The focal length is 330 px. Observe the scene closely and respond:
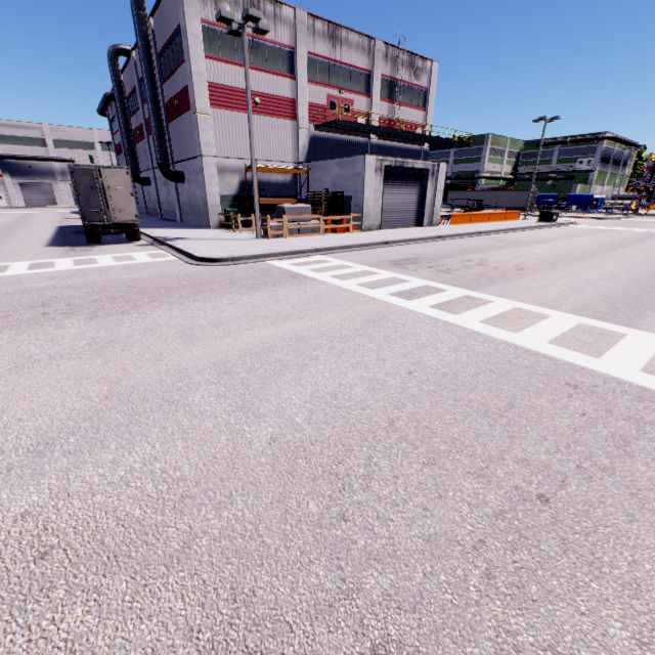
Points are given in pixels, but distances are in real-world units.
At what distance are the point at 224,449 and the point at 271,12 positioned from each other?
99.7 ft

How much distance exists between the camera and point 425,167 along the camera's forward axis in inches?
997

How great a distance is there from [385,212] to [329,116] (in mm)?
8899

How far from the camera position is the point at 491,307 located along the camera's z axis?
8.41 m

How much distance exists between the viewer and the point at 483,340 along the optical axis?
648 centimetres

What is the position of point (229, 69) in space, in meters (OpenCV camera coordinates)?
(-6.68, -17.66, 22.38)

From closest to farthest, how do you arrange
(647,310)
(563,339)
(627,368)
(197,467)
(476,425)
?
1. (197,467)
2. (476,425)
3. (627,368)
4. (563,339)
5. (647,310)

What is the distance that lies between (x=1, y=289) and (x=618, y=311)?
55.8 feet

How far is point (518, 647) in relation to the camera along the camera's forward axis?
6.77 feet

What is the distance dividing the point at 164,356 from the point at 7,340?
3.38m

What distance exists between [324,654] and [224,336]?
5329 mm

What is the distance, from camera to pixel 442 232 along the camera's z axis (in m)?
23.2

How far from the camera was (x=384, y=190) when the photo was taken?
78.5 ft

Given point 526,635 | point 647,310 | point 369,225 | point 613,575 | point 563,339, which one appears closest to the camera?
point 526,635

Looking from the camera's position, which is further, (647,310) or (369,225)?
(369,225)

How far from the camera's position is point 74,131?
66.2 metres

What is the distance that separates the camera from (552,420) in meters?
4.17

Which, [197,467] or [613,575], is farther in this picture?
[197,467]

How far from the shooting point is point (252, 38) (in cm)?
2264

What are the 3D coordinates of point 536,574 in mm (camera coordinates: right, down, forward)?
(1573, 1857, 2461)

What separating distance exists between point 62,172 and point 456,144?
76.0 metres

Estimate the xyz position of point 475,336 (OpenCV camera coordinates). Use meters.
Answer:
(3.01, 0.18, 6.68)

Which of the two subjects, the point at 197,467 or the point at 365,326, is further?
the point at 365,326
